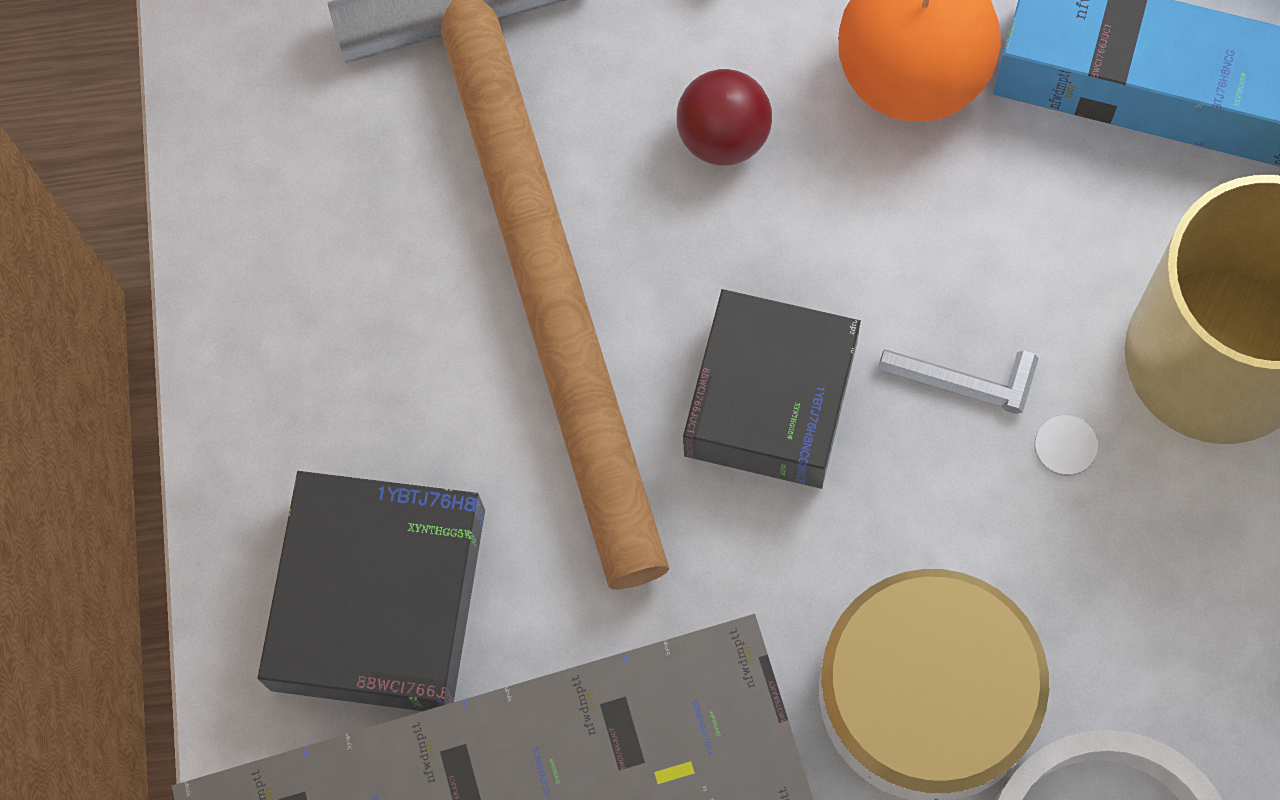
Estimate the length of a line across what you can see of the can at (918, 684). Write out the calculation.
Real size: about 8.5 cm
Edges: (819, 684), (1048, 684)
Size in pixels = 1048 - 819 = 229 px
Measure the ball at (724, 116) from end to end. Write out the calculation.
Real size: about 3.9 cm
Edges: (724, 69), (724, 165)
Size in pixels = 165 - 69 = 96 px
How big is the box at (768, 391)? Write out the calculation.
Real size: about 6.8 cm
Edges: (750, 471), (790, 304)
Size in pixels = sqrt((790 - 750)^2 + (471 - 304)^2) = 172 px
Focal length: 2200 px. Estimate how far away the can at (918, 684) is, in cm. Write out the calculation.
Distance = focal length * real size / size in pixels = 2200 * 8.5 / 229 = 81.7 cm
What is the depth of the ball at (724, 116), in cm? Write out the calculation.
Distance = focal length * real size / size in pixels = 2200 * 3.9 / 96 = 89.4 cm
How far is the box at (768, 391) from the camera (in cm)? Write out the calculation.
Distance = focal length * real size / size in pixels = 2200 * 6.8 / 172 = 87.0 cm
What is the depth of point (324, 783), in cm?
82.0
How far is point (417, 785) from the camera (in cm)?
81.8
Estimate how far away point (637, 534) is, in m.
0.852
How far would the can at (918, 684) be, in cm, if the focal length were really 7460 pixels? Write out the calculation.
Distance = focal length * real size / size in pixels = 7460 * 8.5 / 229 = 276.9 cm
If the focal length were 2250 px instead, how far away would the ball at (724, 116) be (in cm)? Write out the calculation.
Distance = focal length * real size / size in pixels = 2250 * 3.9 / 96 = 91.4 cm
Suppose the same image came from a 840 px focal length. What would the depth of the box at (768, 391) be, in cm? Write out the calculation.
Distance = focal length * real size / size in pixels = 840 * 6.8 / 172 = 33.2 cm
